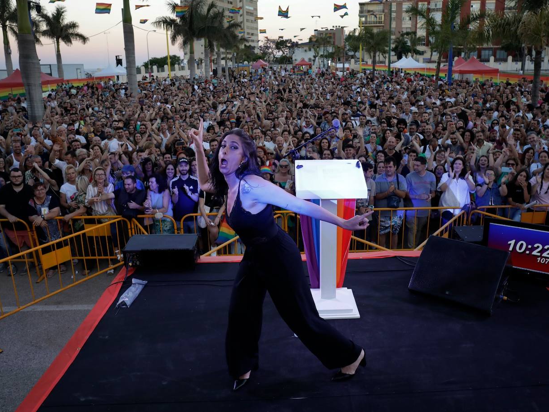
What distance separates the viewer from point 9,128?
490 inches

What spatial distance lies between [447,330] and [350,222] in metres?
1.85

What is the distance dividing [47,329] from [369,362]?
3748mm

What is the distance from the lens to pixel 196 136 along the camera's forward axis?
11.1 ft

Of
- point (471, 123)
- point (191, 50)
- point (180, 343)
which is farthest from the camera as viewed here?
point (191, 50)

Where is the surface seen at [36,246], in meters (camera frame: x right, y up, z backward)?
(-3.60, -0.60, -6.85)

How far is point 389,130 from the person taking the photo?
32.7 feet

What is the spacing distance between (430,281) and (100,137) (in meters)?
8.95

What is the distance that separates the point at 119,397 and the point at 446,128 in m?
9.30

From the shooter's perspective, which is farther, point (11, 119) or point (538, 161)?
point (11, 119)

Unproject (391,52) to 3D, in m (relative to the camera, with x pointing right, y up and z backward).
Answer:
(17.68, 23.14, -67.89)

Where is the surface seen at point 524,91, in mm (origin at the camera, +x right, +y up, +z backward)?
(10943, 5014, -19610)

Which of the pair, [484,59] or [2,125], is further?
[484,59]

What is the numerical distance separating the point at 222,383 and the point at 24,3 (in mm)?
14164

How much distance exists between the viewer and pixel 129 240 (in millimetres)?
5522

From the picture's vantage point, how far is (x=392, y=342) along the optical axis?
3.82 meters

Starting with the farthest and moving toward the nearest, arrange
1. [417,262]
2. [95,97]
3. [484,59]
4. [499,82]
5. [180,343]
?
[484,59] → [499,82] → [95,97] → [417,262] → [180,343]

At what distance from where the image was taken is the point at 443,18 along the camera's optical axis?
79.0ft

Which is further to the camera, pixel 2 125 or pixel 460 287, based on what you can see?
pixel 2 125

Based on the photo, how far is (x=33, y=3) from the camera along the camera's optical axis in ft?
49.4

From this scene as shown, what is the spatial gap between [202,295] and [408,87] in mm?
22447

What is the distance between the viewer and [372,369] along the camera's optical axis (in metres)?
3.47

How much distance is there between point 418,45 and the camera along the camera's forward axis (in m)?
66.7
